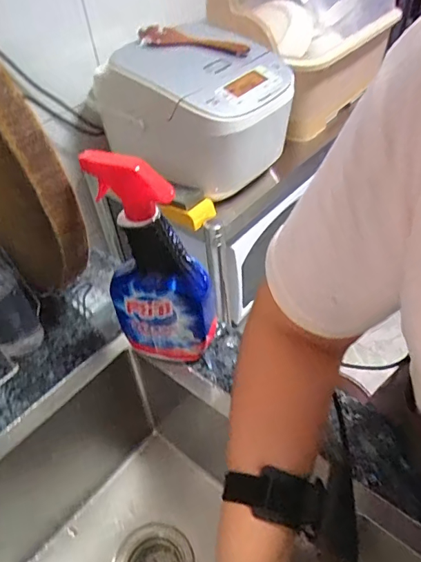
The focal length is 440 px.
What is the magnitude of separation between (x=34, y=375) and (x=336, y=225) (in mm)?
473

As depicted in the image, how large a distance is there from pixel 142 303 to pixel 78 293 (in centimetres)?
23.8

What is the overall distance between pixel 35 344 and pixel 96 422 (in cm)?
21.0

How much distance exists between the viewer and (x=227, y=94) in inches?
29.06

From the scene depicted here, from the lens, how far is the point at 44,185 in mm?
439

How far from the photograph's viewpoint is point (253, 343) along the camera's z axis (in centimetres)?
37.1

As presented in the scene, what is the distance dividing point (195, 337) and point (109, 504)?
0.323 metres

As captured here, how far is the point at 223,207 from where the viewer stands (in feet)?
2.732

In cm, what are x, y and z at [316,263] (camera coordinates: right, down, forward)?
(7.4, -1.2, 31.1)

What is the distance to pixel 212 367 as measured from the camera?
22.94 inches

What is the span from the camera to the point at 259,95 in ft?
2.438

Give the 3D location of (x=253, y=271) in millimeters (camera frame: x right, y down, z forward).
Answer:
(98, -21, 1011)

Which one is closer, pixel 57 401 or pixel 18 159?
pixel 18 159

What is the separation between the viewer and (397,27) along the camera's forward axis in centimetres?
103.3

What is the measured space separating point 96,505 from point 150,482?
3.38 inches

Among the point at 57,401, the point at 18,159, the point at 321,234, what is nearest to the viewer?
the point at 321,234

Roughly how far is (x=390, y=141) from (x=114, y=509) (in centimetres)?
65.7

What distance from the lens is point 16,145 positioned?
0.418 metres

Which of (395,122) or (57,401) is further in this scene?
(57,401)

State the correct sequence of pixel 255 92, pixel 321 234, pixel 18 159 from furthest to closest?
1. pixel 255 92
2. pixel 18 159
3. pixel 321 234

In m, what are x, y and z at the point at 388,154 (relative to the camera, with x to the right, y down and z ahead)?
(0.093, -0.066, 0.232)

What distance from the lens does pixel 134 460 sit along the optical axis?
71.8cm

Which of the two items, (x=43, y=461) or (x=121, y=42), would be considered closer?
(x=43, y=461)
